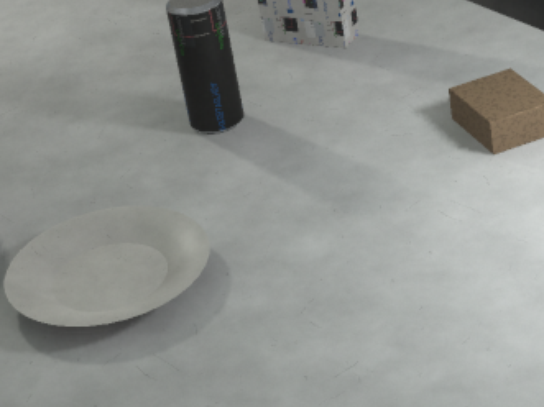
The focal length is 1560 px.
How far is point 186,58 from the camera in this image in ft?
4.749

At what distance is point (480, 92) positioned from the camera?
1411 millimetres

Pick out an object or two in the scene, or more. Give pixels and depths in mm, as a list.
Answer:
- can (204, 59): 1444 mm

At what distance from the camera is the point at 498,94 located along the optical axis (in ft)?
4.604

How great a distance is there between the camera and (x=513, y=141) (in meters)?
1.382

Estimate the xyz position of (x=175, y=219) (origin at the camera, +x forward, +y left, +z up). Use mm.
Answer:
(1341, 83, -13)

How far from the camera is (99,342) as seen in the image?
1.233m

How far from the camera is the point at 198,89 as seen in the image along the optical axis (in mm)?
1462

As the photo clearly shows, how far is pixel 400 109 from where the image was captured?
1476 mm

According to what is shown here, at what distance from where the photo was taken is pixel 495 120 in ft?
4.479
